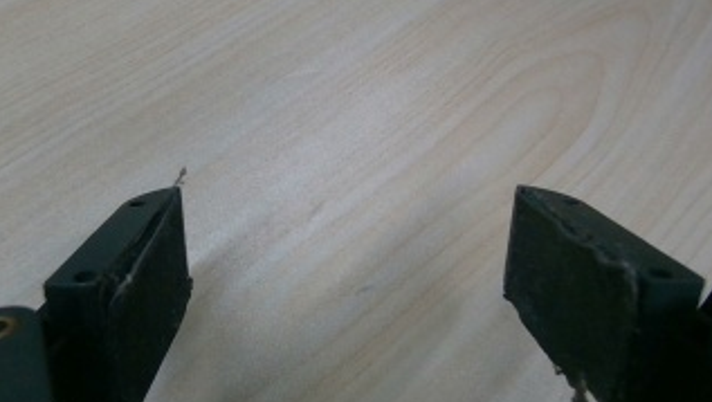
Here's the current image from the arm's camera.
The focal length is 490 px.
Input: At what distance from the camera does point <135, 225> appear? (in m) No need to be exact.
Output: The camera is 0.07 m from point <135, 225>.
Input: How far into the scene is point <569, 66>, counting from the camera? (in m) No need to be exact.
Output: The camera is 0.16 m from point <569, 66>.
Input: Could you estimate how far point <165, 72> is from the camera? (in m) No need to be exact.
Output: I'd say 0.13 m.
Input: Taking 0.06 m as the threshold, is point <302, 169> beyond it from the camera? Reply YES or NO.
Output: YES
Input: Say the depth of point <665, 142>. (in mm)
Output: About 150 mm from the camera.
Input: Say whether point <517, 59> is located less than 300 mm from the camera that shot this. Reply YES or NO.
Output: YES
